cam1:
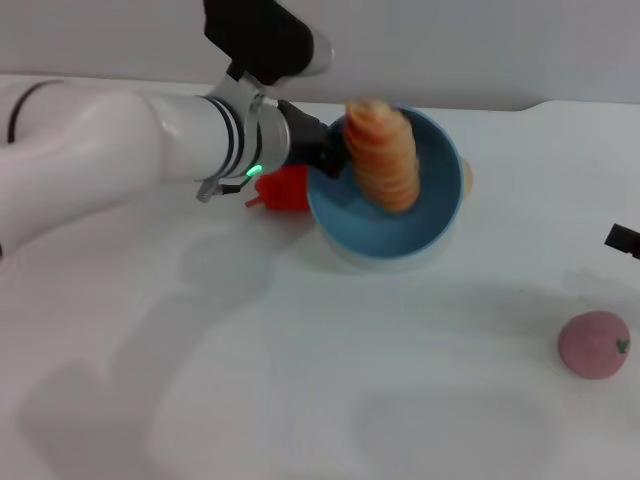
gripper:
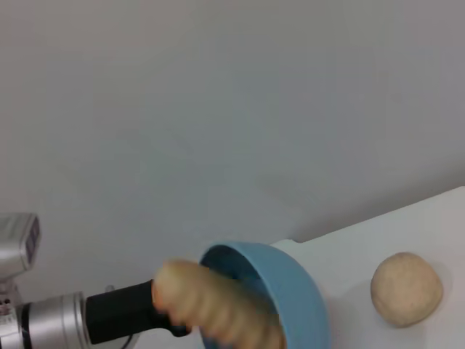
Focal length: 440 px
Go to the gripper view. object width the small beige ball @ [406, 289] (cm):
6
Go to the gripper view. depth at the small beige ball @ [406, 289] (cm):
36
